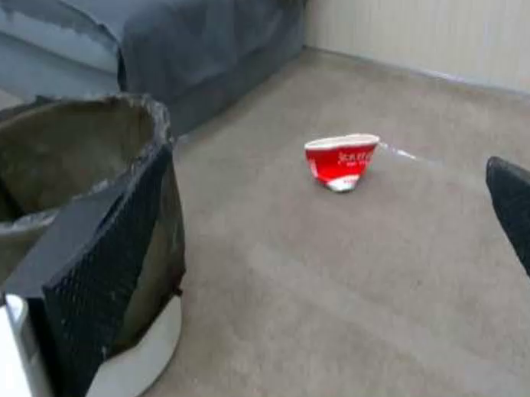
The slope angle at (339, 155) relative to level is 82 degrees.
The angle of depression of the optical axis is 34 degrees.
